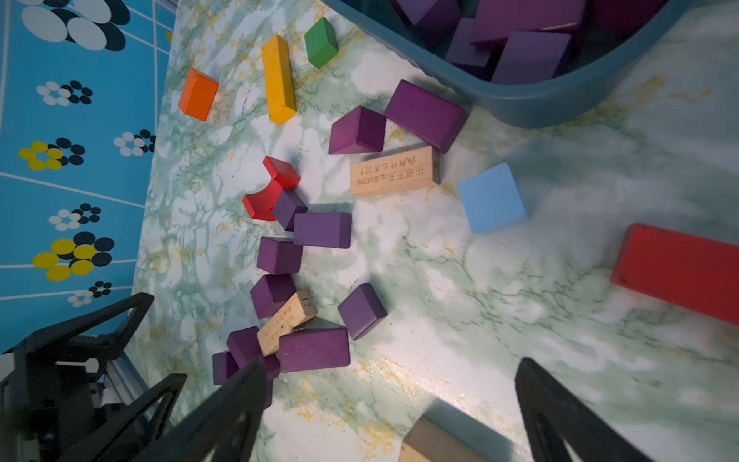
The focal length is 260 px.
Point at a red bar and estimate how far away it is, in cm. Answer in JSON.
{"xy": [679, 272], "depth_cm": 11.4}
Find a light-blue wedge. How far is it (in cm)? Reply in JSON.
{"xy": [492, 197], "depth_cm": 14.3}
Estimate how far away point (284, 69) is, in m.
0.283
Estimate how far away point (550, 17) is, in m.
0.136
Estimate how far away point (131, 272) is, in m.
0.551
